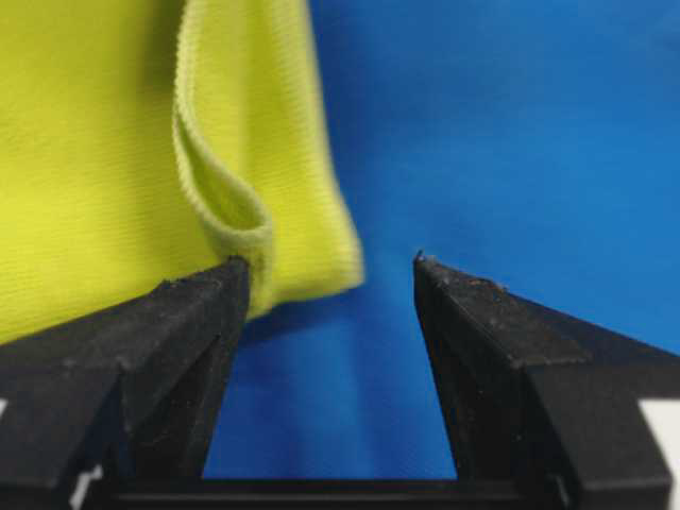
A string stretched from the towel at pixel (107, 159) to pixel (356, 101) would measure 8.2cm.
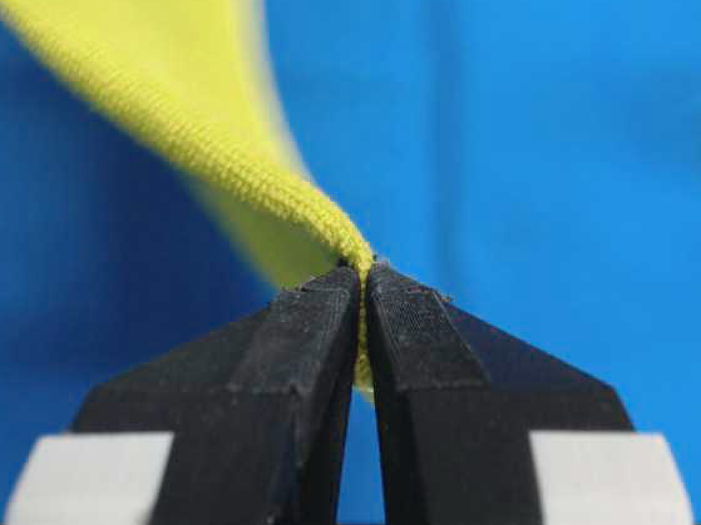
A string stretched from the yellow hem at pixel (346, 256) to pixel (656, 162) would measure 25.3cm.
